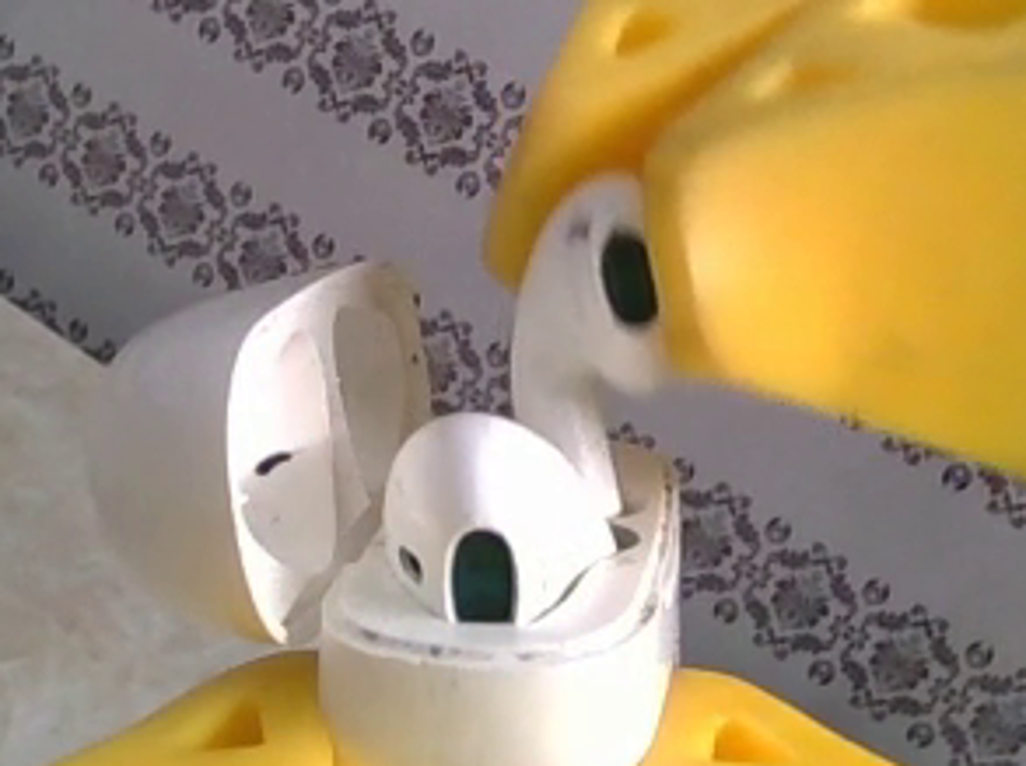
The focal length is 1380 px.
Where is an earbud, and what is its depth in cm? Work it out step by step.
Position in the image: (491, 526)
Edge pixels: (410, 441), (558, 599)
Apparent size = √((558 - 410)² + (599 - 441)²) = 216 px
Physical size ≈ 1.3 cm
Depth = focal length × physical size / apparent size = 1380 × 1.3 / 216 = 8.3 cm
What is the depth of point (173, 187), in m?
0.818
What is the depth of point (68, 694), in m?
0.535
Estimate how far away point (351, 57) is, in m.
0.767
